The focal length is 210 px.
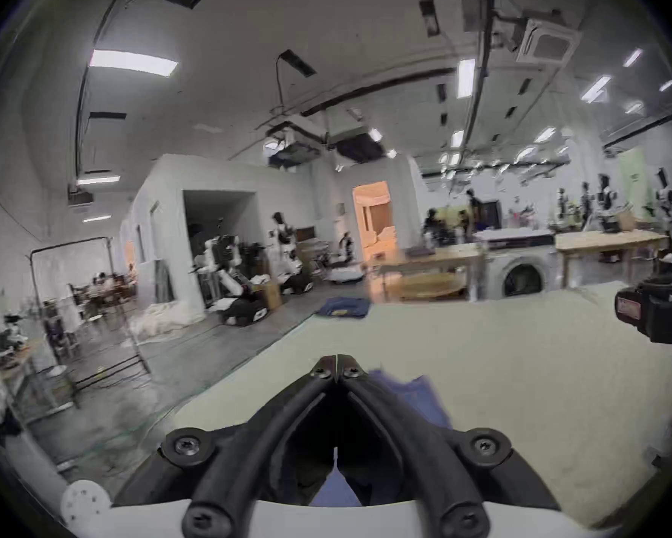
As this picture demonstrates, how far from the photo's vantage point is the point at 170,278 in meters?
3.151

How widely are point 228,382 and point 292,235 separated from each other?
3.525m

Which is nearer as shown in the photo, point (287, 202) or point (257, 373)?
point (257, 373)

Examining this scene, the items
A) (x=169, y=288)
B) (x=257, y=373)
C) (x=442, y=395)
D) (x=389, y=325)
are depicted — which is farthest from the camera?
(x=169, y=288)

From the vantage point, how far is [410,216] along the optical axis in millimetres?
5952

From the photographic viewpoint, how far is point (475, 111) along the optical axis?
3697mm

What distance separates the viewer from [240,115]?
16.612 feet

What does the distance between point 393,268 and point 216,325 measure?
2615 millimetres

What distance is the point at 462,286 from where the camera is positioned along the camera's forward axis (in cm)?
161.4

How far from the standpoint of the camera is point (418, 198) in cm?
600.8

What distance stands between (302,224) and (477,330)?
5729 millimetres

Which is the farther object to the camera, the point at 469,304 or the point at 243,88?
the point at 243,88

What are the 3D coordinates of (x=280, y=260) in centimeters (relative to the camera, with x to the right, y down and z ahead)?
(-104.7, -15.9, 399.7)

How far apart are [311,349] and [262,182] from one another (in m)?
5.026

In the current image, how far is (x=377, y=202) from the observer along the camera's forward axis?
640.4cm

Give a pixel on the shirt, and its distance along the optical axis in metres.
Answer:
(413,395), 0.483 metres

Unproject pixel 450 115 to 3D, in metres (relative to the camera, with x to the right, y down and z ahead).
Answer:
(4.524, -5.947, 6.259)

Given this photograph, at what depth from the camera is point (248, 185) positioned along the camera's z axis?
4.472 metres
